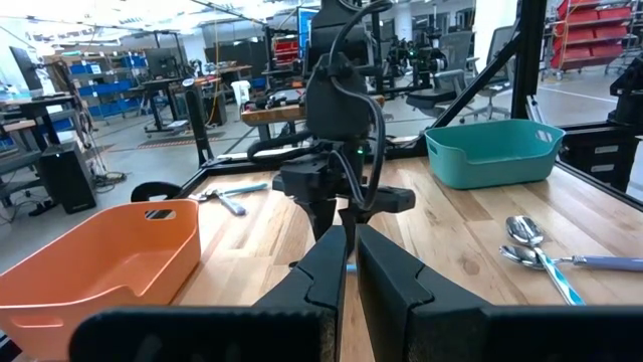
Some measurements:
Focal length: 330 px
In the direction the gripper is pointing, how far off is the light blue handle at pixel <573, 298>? 0.147m.
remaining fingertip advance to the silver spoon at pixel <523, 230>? 0.255m.
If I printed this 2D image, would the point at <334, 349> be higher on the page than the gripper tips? No.
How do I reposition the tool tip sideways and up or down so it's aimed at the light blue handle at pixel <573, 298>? Right 0.219m, down 0.144m.
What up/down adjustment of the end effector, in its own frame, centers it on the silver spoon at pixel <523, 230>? Down 0.133m.
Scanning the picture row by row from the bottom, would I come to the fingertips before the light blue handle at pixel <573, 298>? No.
